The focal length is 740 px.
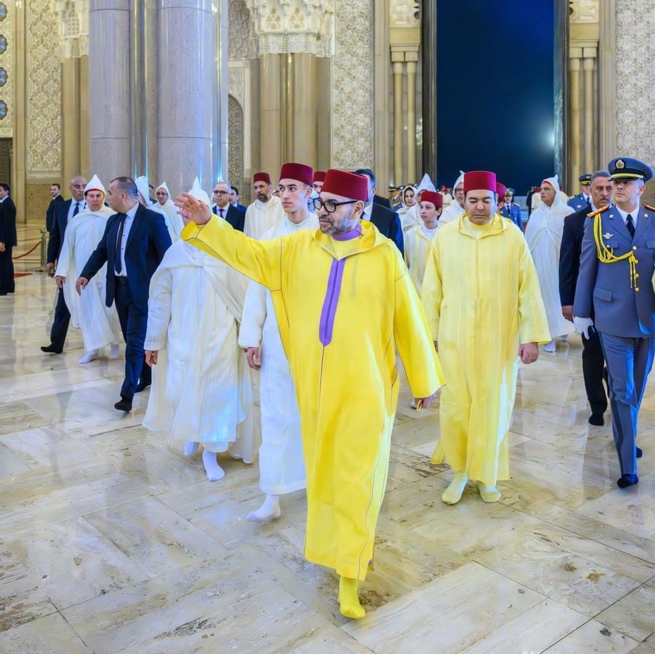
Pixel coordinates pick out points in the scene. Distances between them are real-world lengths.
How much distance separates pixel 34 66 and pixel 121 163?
37.5ft

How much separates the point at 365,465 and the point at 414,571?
0.58m

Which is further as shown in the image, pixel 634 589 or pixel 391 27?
pixel 391 27

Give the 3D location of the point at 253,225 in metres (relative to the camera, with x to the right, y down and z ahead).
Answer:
(-0.77, -1.06, 7.75)

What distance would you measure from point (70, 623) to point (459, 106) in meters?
13.1

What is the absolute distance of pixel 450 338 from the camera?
359 cm

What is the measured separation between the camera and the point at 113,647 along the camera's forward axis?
7.69 ft

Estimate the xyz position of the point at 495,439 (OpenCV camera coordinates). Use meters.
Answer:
(0.79, 0.53, 3.50)

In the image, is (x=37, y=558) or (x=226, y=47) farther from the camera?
(x=226, y=47)

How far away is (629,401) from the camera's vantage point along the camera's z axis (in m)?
3.70

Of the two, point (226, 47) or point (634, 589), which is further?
point (226, 47)

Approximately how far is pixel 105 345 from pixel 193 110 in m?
2.23

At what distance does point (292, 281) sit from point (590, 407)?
3181 millimetres

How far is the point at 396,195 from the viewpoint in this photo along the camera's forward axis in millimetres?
11430

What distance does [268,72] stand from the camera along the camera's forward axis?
42.4 feet

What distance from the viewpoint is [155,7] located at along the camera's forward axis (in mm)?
6840

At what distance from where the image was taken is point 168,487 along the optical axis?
12.2ft

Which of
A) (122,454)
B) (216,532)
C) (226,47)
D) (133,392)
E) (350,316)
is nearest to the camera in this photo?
(350,316)

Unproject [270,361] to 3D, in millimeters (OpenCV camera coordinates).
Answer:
(-248, 150, 3234)

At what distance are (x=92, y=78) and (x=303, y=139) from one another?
19.9ft

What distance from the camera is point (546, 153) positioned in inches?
550

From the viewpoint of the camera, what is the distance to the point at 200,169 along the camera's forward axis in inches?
267

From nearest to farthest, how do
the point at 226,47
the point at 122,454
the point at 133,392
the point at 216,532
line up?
the point at 216,532, the point at 122,454, the point at 133,392, the point at 226,47
